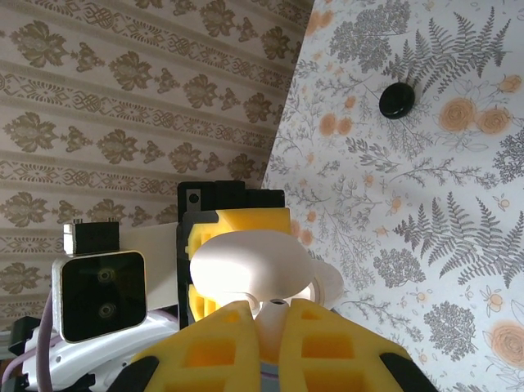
Would you say the round black plastic earbud @ [397, 100] is wider than 9 cm? Return a boolean. -> False
